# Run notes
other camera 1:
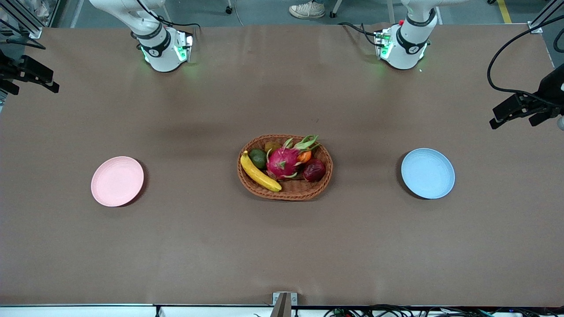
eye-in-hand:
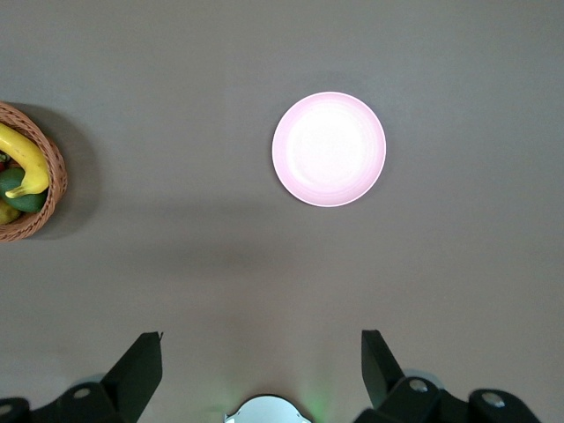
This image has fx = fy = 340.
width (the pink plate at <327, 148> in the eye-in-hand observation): 19.8 centimetres
